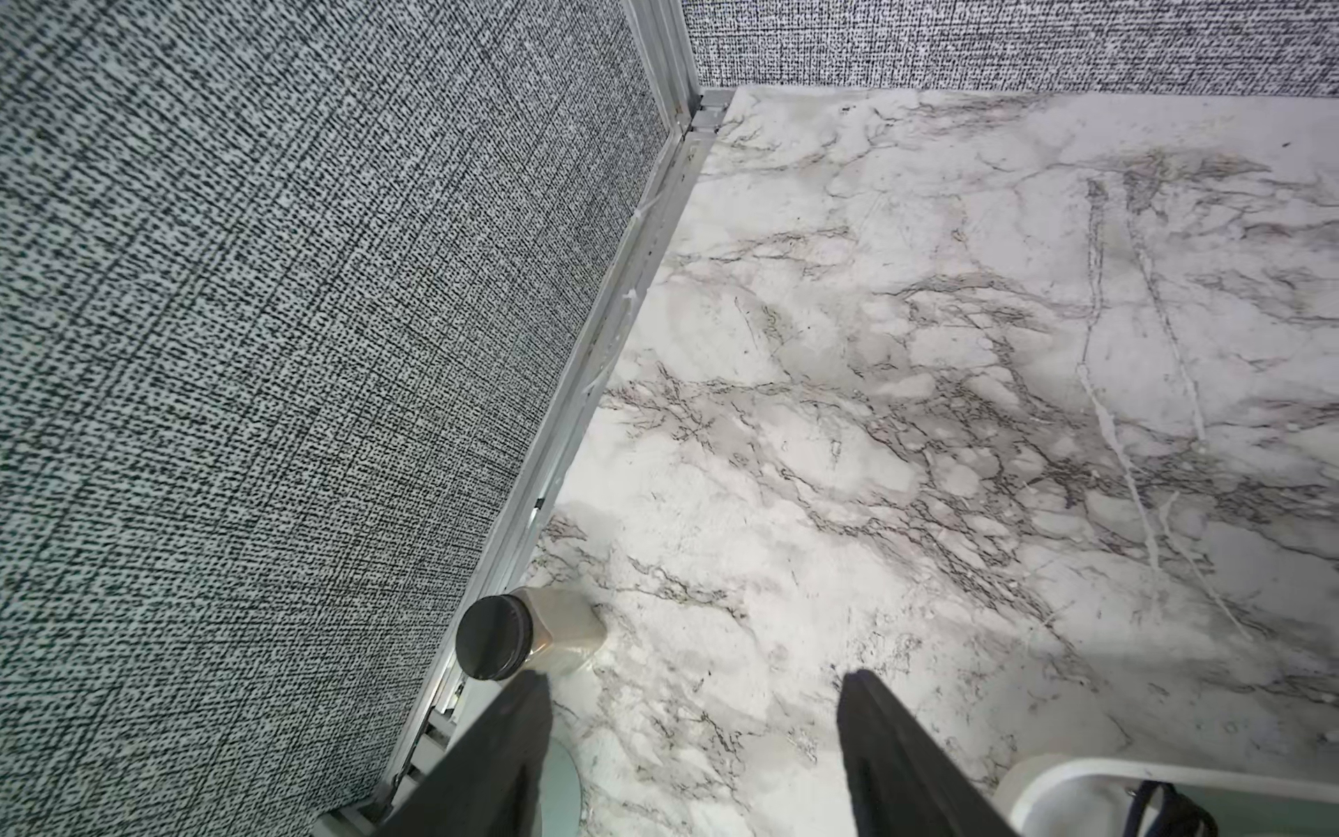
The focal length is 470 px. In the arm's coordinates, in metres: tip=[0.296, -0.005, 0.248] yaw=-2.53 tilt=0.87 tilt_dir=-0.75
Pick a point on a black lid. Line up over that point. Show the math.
Black lid: at (499, 637)
Where the gripper would land: (771, 643)
Error right in the image ≈ -0.140 m
Error up in the image ≈ 0.006 m
Image right, in the arm's axes = (cos(yaw), sin(yaw)) = (cos(-2.53), sin(-2.53)) = (-0.819, -0.574)
Image up, in the arm's axes = (-sin(yaw), cos(yaw)) = (0.574, -0.819)
Move = error right * image right + error up * image up = -0.140 * (-0.819, -0.574) + 0.006 * (0.574, -0.819) = (0.118, 0.075) m
Goal = tip + move = (0.296, -0.005) + (0.118, 0.075) = (0.414, 0.070) m
Distance to move = sqrt(0.118^2 + 0.075^2) = 0.140 m
Lined up before moving (within 0.02 m)? 0.140 >= 0.02, so no
